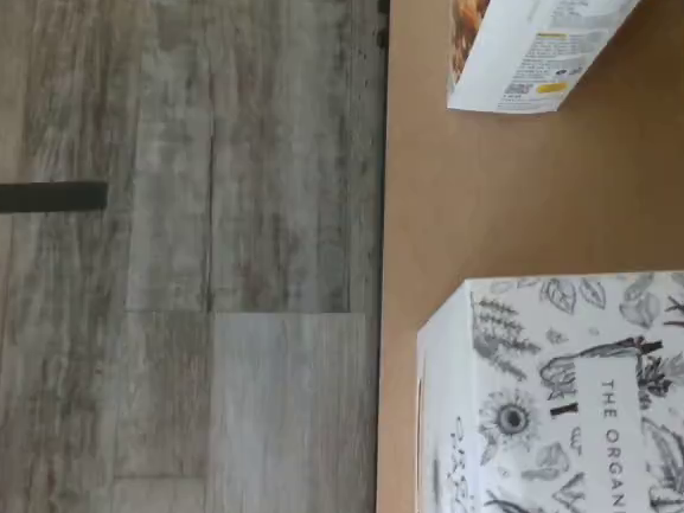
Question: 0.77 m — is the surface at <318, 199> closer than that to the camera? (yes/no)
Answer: yes

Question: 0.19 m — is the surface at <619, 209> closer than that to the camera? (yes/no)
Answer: no

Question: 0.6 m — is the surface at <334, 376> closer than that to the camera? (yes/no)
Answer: yes

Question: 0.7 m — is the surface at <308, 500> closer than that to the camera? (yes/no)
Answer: yes

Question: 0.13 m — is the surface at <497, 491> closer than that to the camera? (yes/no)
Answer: no

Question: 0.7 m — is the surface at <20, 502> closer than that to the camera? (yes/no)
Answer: yes

